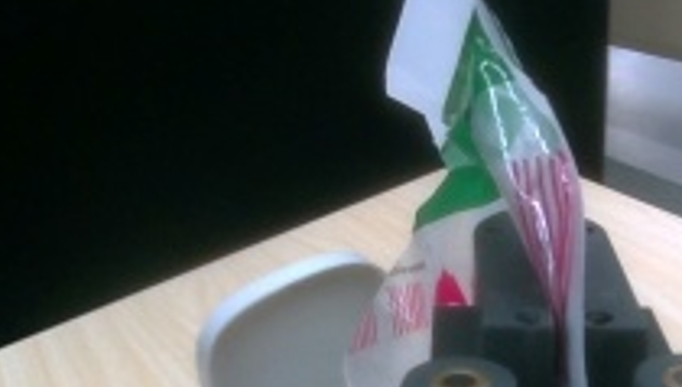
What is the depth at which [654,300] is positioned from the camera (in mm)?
464

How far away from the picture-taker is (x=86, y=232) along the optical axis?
841 mm

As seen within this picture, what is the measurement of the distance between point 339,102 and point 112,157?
11.19 inches

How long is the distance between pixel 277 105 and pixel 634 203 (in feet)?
1.57

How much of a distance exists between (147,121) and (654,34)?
55.76 inches

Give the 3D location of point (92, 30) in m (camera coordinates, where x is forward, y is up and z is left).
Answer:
(0.788, 0.167, 0.250)

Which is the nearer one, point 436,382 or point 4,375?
point 436,382

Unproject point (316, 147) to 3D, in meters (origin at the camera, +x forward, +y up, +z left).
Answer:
(0.954, 0.059, 0.028)

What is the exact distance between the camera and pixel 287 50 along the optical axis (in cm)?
89.5

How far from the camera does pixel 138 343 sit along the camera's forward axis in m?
0.53

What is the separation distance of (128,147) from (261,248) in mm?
290

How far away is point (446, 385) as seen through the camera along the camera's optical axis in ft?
0.23

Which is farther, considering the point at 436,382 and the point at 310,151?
the point at 310,151

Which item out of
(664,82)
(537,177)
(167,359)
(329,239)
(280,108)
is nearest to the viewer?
(537,177)

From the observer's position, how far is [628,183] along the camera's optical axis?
1.90 meters

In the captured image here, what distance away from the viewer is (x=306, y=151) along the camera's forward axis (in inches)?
37.32

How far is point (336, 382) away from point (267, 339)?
0.04 metres

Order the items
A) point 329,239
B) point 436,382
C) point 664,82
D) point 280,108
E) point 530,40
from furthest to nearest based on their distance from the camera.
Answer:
point 664,82 > point 530,40 > point 280,108 > point 329,239 > point 436,382

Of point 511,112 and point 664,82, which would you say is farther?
point 664,82

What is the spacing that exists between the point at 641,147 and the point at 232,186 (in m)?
1.59

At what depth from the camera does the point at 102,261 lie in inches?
33.79

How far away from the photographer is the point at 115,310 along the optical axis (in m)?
0.58

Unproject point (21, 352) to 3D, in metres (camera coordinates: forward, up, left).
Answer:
(0.548, -0.115, 0.225)
